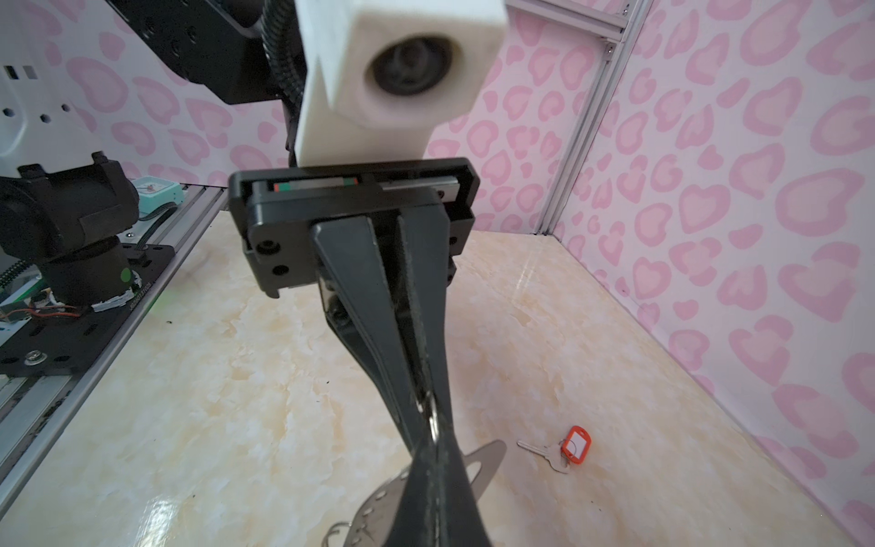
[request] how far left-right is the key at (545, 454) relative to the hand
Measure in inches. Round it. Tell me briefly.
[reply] Best guess: 5in right.
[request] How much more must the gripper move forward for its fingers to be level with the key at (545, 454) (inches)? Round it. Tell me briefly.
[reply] Close to 5in.
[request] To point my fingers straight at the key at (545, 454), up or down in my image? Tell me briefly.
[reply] Down, in the camera frame.
